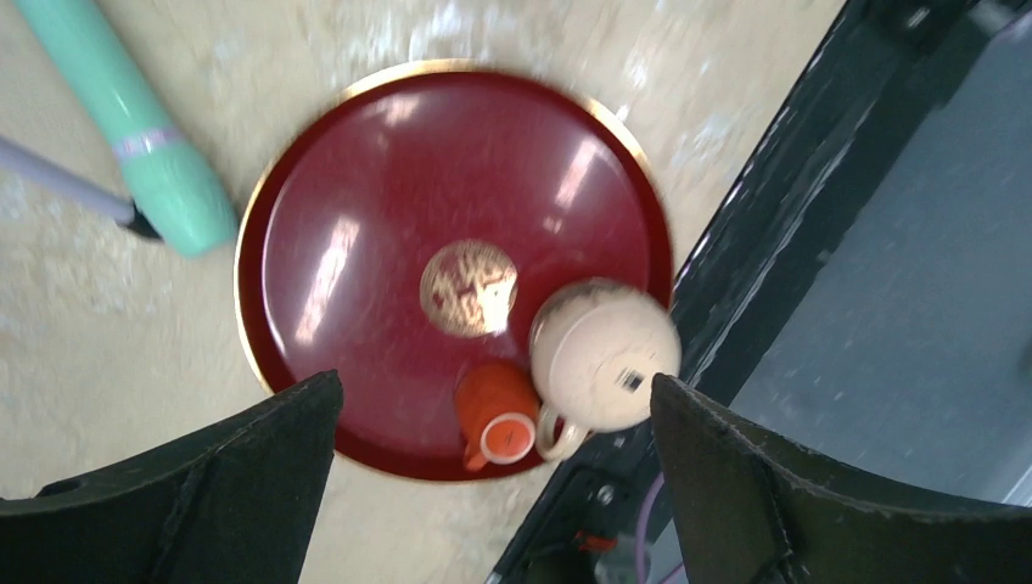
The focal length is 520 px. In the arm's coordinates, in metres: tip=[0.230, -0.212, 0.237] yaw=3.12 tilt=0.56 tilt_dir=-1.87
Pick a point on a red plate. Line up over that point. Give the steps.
Red plate: pixel (456, 197)
Where the gripper would land: (452, 232)
Offset right in the picture ≈ 0.003 m
Offset up in the picture ≈ 0.024 m
Picture right, in the arm's axes = (cos(yaw), sin(yaw)) = (cos(3.12), sin(3.12)) = (-1.000, 0.022)
Picture up, in the arm's axes = (-sin(yaw), cos(yaw)) = (-0.022, -1.000)
Move = offset right · picture right + offset up · picture up = 0.003 · (-1.000, 0.022) + 0.024 · (-0.022, -1.000) = (-0.004, -0.024) m
Goal = tip + move = (0.230, -0.212) + (-0.004, -0.024) = (0.226, -0.236) m
Length of the move = √((-0.004)² + (-0.024)²) = 0.024 m
Already lined up (within 0.02 m)? 0.024 ≥ 0.02, so no
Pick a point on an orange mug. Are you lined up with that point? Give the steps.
Orange mug: pixel (495, 396)
Where the gripper would land: (452, 232)
Offset right in the picture ≈ 0.026 m
Offset up in the picture ≈ -0.113 m
Picture right, in the arm's axes = (cos(yaw), sin(yaw)) = (cos(3.12), sin(3.12)) = (-1.000, 0.022)
Picture up, in the arm's axes = (-sin(yaw), cos(yaw)) = (-0.022, -1.000)
Move = offset right · picture right + offset up · picture up = 0.026 · (-1.000, 0.022) + (-0.113) · (-0.022, -1.000) = (-0.024, 0.114) m
Goal = tip + move = (0.230, -0.212) + (-0.024, 0.114) = (0.206, -0.098) m
Length of the move = √((-0.024)² + 0.114²) = 0.116 m
Lined up (within 0.02 m)? 0.116 ≥ 0.02, so no
